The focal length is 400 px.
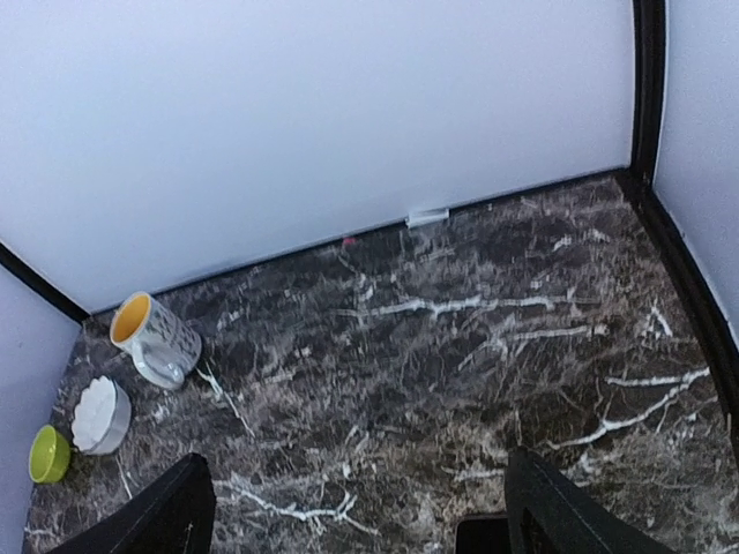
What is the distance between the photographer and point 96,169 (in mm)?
505

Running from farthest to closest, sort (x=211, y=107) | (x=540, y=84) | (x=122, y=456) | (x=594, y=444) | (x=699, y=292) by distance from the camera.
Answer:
(x=122, y=456) > (x=211, y=107) > (x=540, y=84) > (x=699, y=292) > (x=594, y=444)

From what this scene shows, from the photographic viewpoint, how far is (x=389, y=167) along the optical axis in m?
0.512

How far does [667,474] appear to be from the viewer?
24.7cm

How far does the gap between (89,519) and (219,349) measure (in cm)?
37.8

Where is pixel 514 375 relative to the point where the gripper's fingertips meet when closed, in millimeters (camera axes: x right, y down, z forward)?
(157, 46, 277)

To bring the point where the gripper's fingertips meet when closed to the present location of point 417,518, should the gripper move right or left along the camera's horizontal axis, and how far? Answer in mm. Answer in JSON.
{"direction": "right", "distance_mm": 55}

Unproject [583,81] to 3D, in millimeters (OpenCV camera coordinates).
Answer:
(276, -241, 391)

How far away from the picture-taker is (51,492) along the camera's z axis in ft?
1.690

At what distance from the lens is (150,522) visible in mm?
62

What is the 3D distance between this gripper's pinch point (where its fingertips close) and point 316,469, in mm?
338

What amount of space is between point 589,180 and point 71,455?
0.976m

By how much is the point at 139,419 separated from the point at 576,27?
2.651ft

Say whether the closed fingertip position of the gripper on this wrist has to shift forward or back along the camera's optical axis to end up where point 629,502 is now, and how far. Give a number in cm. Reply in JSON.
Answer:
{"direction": "forward", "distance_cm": 15.7}

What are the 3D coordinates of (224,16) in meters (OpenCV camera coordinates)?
(-0.146, -0.286, 0.351)

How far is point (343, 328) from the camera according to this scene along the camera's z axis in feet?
1.616

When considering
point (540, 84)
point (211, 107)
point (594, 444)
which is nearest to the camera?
point (594, 444)

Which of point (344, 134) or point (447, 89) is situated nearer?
point (447, 89)

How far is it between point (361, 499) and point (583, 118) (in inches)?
20.64

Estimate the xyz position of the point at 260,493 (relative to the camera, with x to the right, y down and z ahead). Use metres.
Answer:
(-0.112, 0.245, 0.396)

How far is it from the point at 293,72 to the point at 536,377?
0.422 metres

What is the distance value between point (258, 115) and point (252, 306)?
27.7cm

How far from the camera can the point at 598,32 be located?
33.9 centimetres

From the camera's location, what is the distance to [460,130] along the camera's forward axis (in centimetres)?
46.4

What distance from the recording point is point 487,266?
1.511ft

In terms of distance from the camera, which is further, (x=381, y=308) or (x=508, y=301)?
(x=381, y=308)

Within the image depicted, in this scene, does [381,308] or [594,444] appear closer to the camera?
[594,444]
